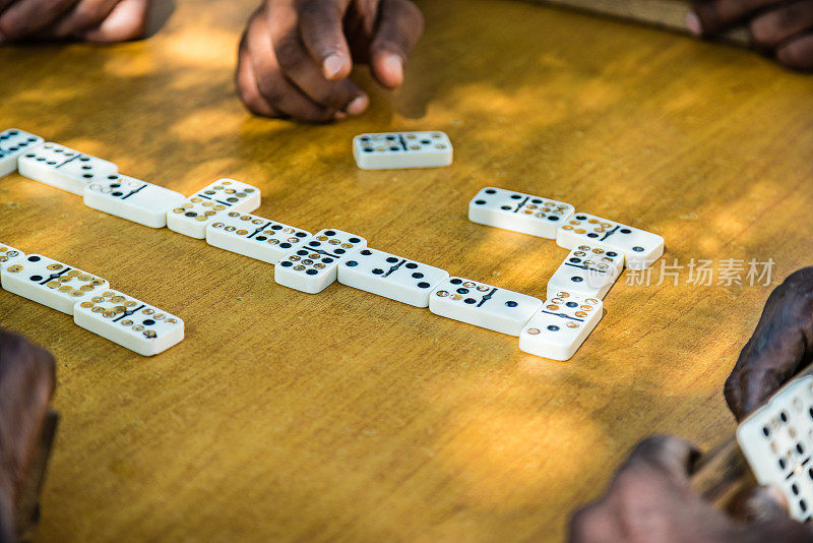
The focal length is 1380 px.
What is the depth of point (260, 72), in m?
0.771
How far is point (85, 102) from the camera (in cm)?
78.7
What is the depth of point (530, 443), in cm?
53.0
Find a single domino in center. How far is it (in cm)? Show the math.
Position in the image: (483, 305)
Endpoints: (431, 295), (533, 314)
Span in pixels = sqrt((533 - 431)^2 + (314 - 295)^2) = 104 px
Physical span: about 4.5 cm
Depth = focal length * physical span / span in pixels = 1380 * 4.5 / 104 = 59.7 cm
